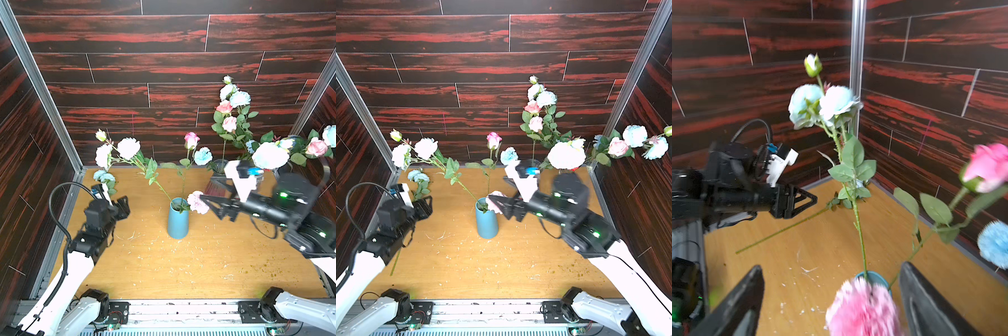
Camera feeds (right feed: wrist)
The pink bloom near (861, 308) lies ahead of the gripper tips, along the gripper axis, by 0.039 metres.
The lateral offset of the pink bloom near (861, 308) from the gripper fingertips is 0.031 metres to the right.
